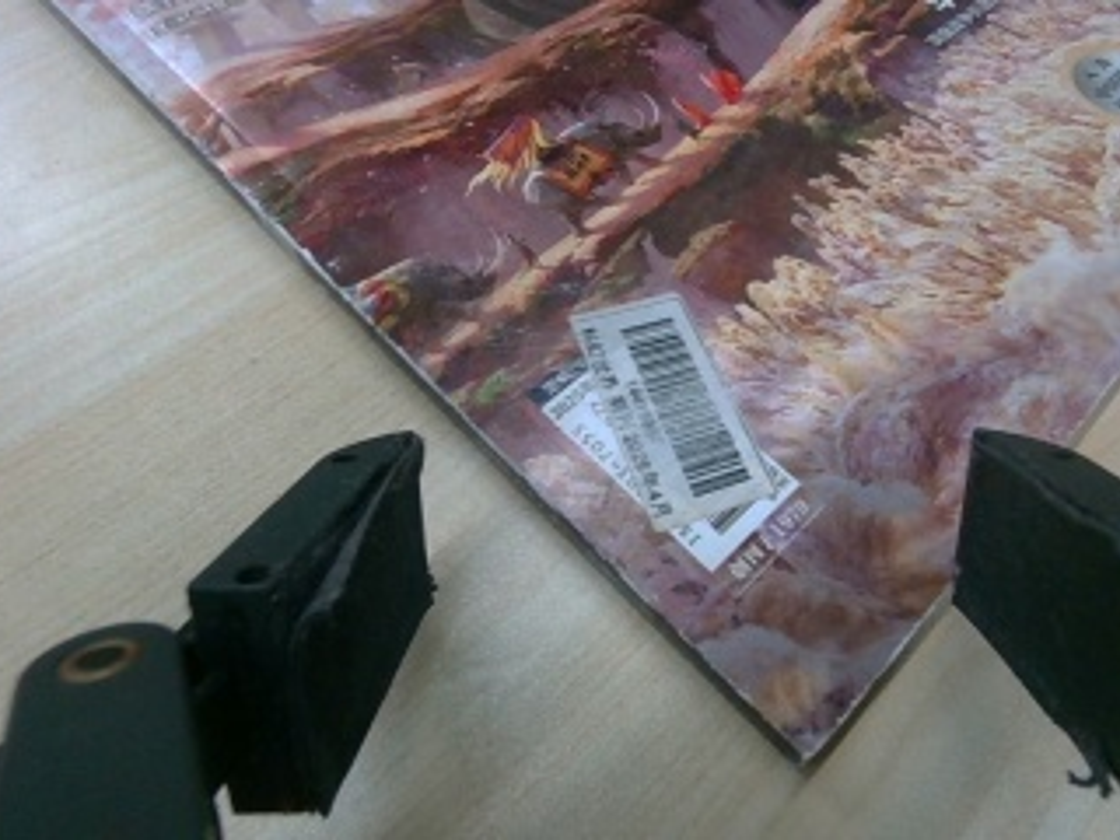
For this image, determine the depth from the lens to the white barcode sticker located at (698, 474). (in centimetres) 11.3 centimetres.
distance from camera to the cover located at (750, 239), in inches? 5.4 inches.
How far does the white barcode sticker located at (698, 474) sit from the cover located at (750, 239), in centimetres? 4.9 centimetres.
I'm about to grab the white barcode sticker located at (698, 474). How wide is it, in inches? 0.8 inches.
